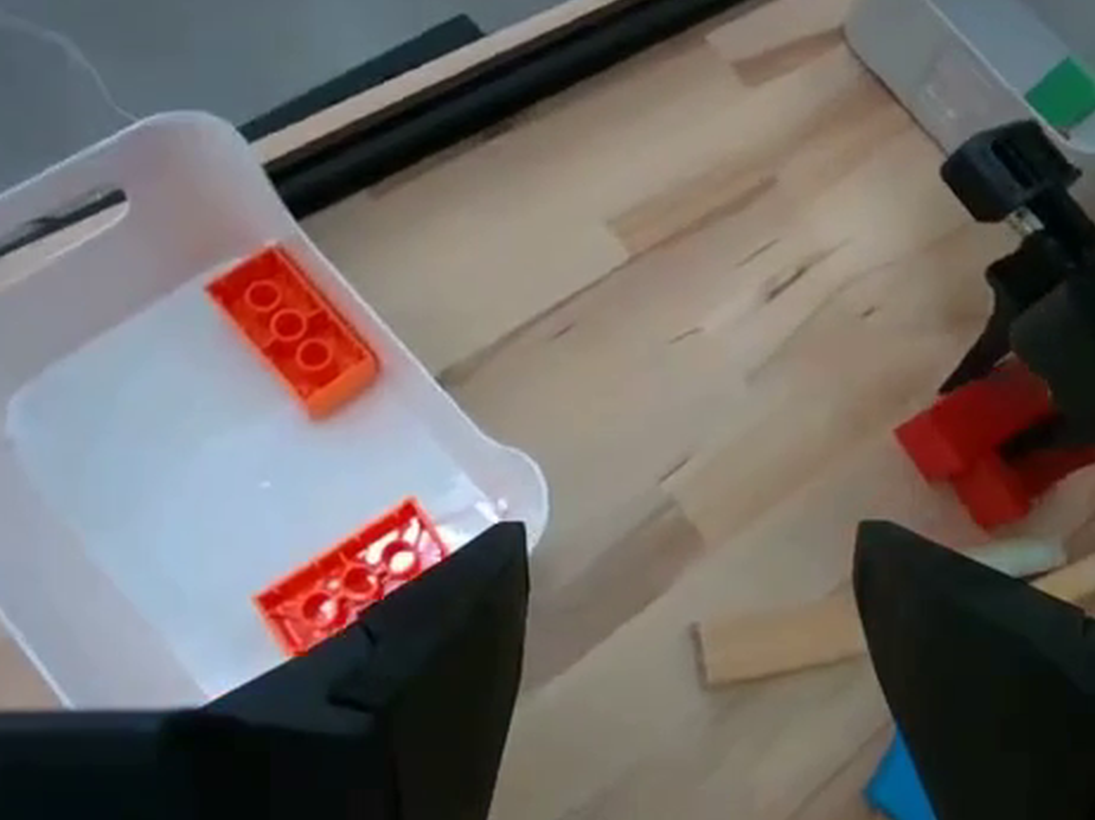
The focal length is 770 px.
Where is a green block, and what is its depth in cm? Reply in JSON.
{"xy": [1067, 93], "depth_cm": 43.1}
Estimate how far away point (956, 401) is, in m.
0.344
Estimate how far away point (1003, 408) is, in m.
0.343
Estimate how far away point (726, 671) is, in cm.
30.9
